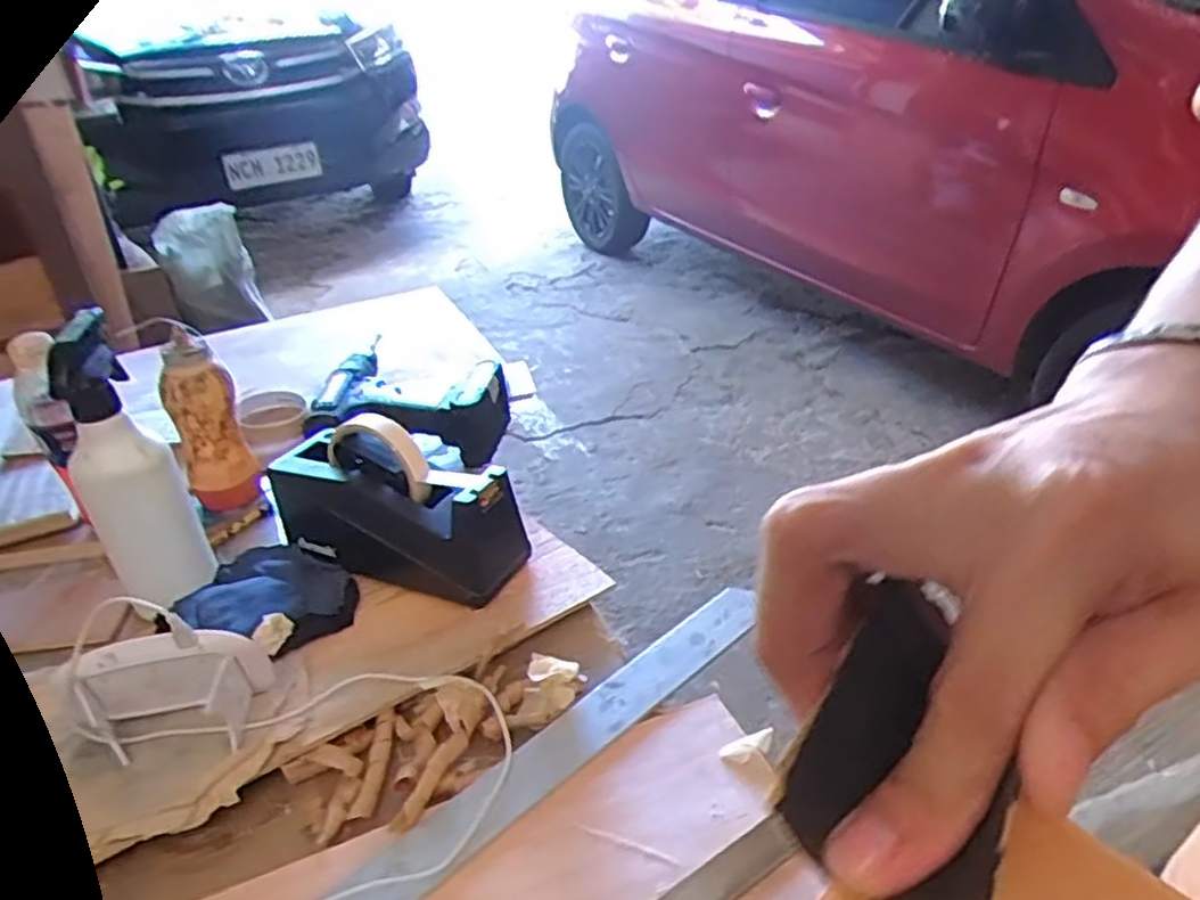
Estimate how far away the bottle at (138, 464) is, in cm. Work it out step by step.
Edge pixels: (58, 333), (186, 596)
Actual span ≈ 22.6 cm
Span in pixels = √((186 − 58)² + (596 − 333)²) = 292 px
Focal length ≈ 800 px
Distance from the camera = focal length × actual span / span in pixels = 800 × 22.6 / 292 = 61.9 cm
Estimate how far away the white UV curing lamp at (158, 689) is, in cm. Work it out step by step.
Edge pixels: (75, 706), (276, 676)
Actual span ≈ 12.7 cm
Span in pixels = √((276 − 75)² + (706 − 676)²) = 203 px
Distance from the camera = focal length × actual span / span in pixels = 800 × 12.7 / 203 = 50.0 cm
